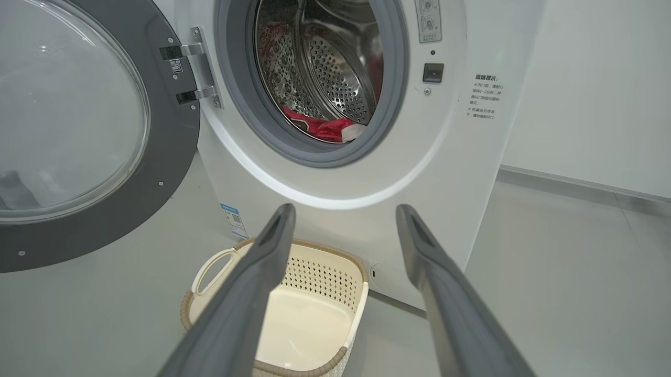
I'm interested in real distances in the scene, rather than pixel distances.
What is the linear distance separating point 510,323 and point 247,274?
0.623 meters

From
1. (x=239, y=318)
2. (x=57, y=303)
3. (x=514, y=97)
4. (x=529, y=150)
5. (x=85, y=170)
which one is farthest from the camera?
(x=529, y=150)

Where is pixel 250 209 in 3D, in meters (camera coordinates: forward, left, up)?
(0.591, 0.192, -0.010)

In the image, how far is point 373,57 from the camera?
65.2 centimetres

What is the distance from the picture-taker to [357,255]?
0.509 metres

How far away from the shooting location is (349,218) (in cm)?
46.1

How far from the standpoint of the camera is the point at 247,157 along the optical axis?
0.529 meters

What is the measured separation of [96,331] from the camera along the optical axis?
0.524m

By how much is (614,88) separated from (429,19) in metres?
0.706

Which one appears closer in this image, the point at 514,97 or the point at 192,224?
the point at 514,97

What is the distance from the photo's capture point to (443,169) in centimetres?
33.8

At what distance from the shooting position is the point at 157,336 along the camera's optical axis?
1.695ft

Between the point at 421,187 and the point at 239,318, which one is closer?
the point at 239,318

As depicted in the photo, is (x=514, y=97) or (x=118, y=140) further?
(x=118, y=140)

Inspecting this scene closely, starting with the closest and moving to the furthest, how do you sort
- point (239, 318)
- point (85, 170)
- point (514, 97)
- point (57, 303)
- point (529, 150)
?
point (239, 318) < point (514, 97) < point (85, 170) < point (57, 303) < point (529, 150)

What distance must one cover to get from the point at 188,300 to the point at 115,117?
0.294m

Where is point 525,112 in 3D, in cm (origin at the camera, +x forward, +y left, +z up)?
(74.3, -55.9, 26.9)

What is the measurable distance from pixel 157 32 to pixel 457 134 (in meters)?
0.449

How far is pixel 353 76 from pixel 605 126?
702mm

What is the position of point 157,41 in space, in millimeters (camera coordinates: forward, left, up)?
(377, 265, 243)

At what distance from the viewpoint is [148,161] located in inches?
16.01

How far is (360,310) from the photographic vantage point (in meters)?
0.379

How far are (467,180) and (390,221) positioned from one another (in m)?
0.136
